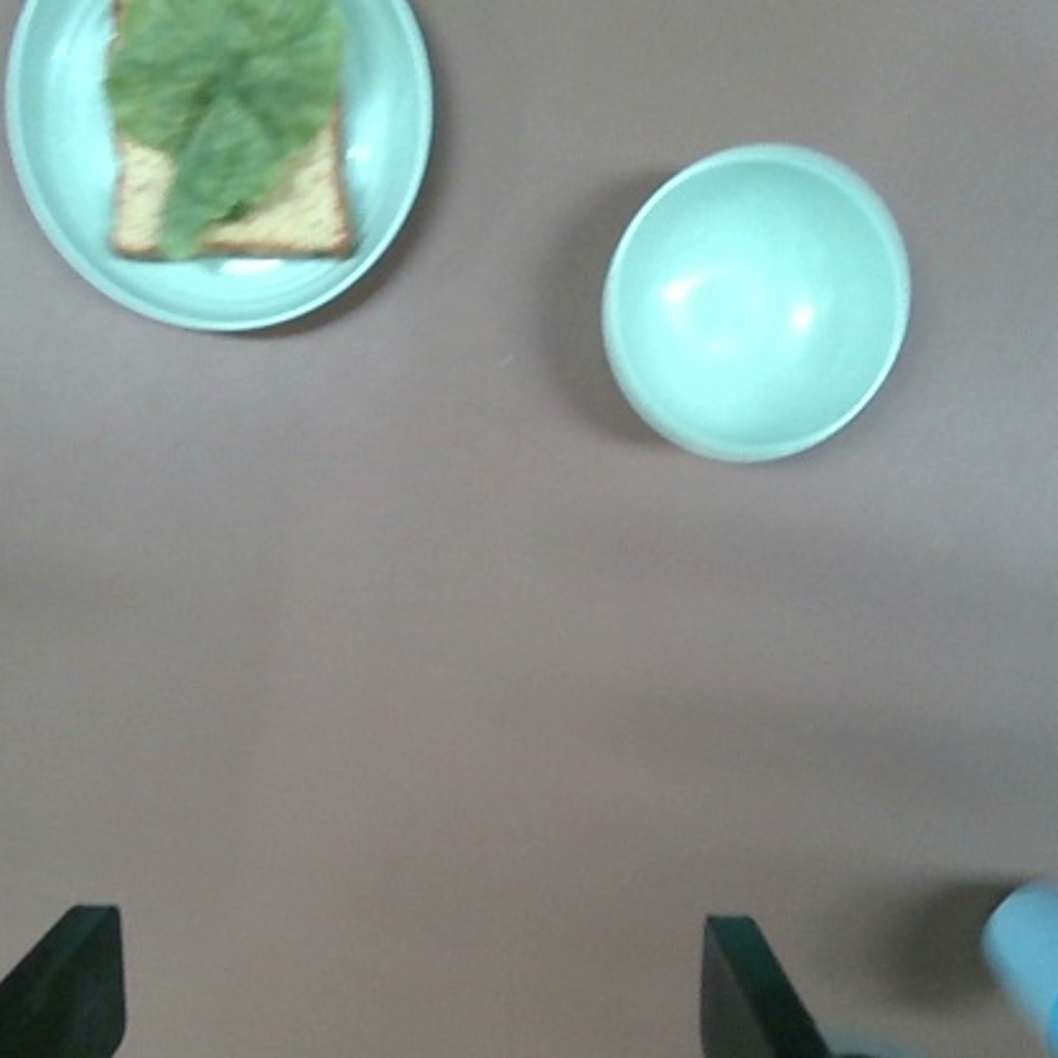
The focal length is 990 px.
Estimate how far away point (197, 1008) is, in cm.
56.7
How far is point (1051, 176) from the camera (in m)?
0.481
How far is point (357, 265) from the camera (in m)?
0.470
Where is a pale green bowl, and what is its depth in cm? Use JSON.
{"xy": [759, 278], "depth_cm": 48.5}
